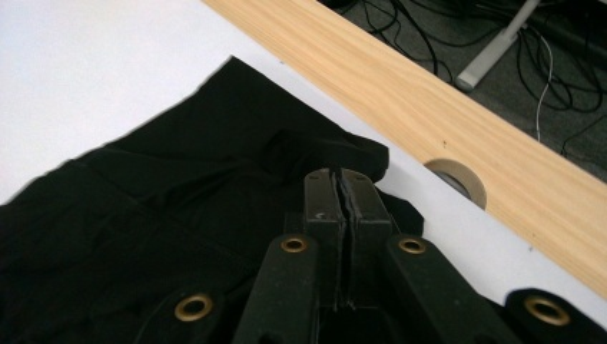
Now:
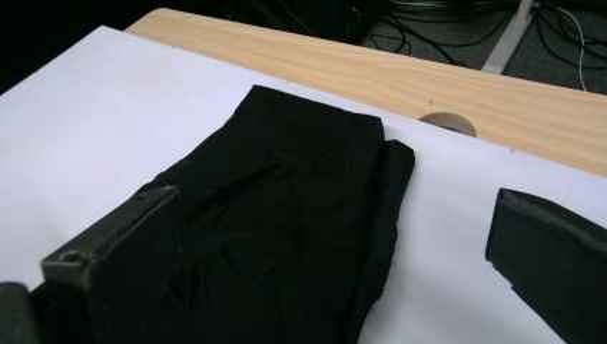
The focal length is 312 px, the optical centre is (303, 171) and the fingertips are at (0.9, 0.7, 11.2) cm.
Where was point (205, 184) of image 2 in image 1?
[128, 189]
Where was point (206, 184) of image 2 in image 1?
[130, 189]
